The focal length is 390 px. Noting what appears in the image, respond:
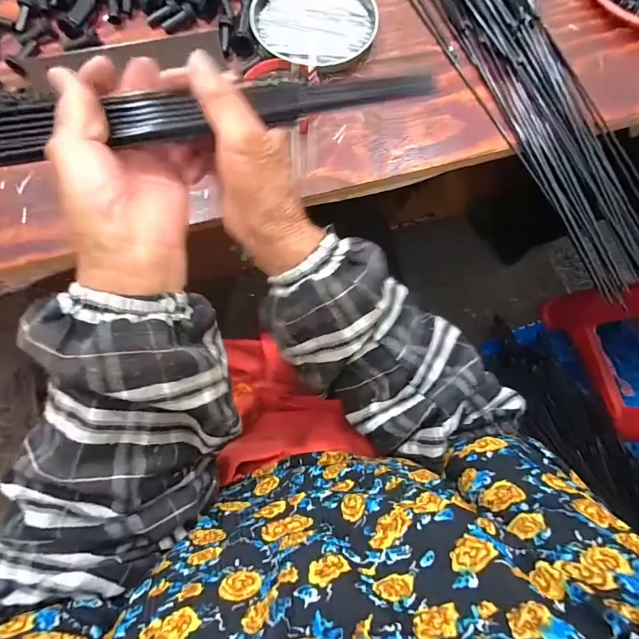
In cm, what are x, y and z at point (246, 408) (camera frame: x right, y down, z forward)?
(-8.3, 10.0, 45.8)

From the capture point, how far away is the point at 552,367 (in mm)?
996

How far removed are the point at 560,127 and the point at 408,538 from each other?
0.420 metres

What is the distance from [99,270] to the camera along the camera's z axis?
22.0 centimetres

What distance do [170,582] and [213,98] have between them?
272 millimetres

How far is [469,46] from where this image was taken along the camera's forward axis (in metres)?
0.412

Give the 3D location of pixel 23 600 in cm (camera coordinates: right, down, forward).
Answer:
(-14.4, 13.6, 20.3)

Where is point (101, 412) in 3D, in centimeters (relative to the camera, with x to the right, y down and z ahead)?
(-12.1, 5.1, 22.4)

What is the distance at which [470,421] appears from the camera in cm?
28.2

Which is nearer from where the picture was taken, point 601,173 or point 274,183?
point 274,183

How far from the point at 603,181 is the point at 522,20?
0.197m

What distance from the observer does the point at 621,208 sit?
37.3cm

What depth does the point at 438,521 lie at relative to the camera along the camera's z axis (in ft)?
0.667

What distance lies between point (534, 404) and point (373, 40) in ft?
2.968

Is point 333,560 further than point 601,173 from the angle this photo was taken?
No

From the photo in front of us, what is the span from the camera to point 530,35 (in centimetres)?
39.7

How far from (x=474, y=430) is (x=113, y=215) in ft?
0.886

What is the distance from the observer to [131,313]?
22.5cm

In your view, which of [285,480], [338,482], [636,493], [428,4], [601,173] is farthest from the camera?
[636,493]

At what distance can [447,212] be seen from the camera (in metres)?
1.273

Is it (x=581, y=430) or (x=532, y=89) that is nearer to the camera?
(x=532, y=89)

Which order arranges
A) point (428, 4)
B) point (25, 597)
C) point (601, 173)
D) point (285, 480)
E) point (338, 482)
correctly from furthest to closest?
point (428, 4) → point (601, 173) → point (285, 480) → point (338, 482) → point (25, 597)

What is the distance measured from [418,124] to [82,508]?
1.395 ft
